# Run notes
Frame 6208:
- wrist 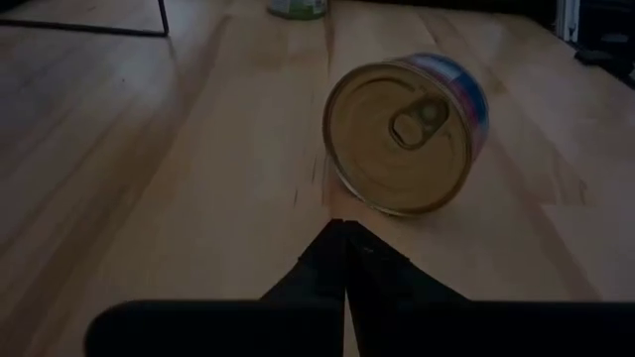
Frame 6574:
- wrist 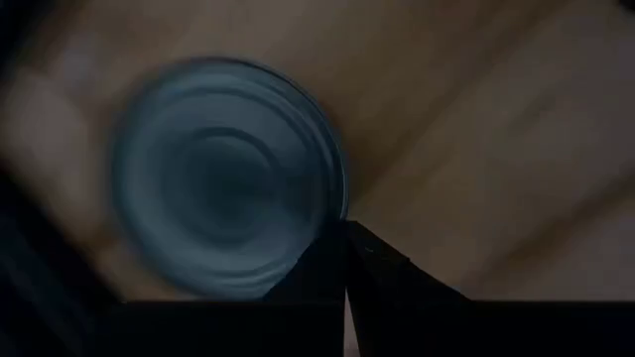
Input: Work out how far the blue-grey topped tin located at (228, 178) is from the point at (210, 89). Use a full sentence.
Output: Measured point to point, the blue-grey topped tin located at (228, 178) and the point at (210, 89) are 36 millimetres apart.
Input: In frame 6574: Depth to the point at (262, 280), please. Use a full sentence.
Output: The point at (262, 280) is at a depth of 136 millimetres.
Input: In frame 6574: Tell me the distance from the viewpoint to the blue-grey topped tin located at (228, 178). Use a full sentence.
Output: The range from the camera to the blue-grey topped tin located at (228, 178) is 131 millimetres.
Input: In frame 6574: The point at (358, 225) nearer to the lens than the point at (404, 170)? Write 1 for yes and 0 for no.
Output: 1
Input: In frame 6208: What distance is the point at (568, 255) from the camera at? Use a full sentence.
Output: The camera sees the point at (568, 255) at a depth of 183 millimetres.
